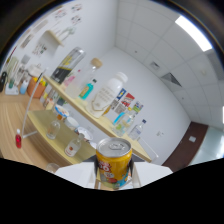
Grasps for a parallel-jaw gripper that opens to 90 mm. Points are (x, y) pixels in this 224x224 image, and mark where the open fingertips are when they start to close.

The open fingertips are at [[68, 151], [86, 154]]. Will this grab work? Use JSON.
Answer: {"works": false, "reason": "misses"}

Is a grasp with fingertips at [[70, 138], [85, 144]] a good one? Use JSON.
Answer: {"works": true}

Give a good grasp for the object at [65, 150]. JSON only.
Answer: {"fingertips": [[70, 136], [85, 146]]}

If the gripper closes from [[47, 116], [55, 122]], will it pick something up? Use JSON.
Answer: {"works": false, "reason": "finger_hits_object"}

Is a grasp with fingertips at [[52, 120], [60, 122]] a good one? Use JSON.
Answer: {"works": true}

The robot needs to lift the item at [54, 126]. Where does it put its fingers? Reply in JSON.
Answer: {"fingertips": [[52, 119], [60, 126]]}

